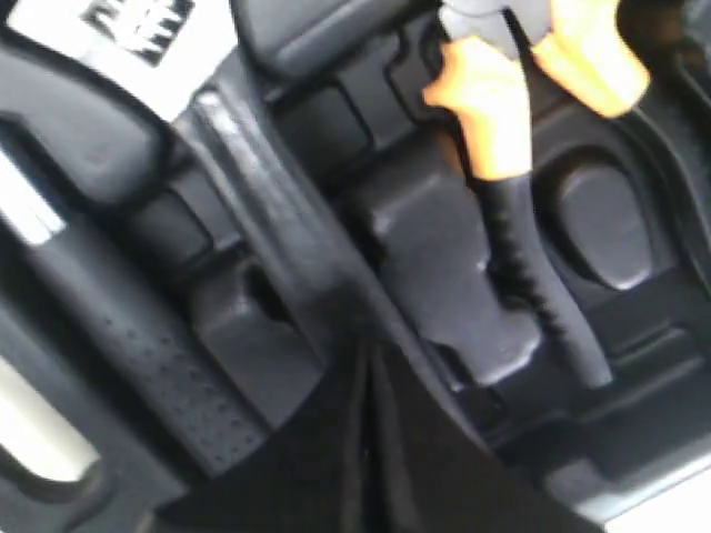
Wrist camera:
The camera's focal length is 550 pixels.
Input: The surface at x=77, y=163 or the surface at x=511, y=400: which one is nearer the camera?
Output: The surface at x=77, y=163.
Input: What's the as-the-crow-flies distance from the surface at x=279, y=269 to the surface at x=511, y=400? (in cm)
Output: Approx. 8.2 cm.
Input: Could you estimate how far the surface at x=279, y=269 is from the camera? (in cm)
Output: Approx. 11.6 cm.
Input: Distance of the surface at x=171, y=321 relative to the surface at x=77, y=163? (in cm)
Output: Approx. 4.0 cm.
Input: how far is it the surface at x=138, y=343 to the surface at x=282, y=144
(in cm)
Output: Approx. 5.8 cm.
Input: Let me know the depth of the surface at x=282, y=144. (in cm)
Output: Approx. 11.0 cm.
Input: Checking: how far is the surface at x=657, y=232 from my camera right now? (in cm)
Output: Approx. 14.0 cm.
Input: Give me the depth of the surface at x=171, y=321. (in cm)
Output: Approx. 12.9 cm.
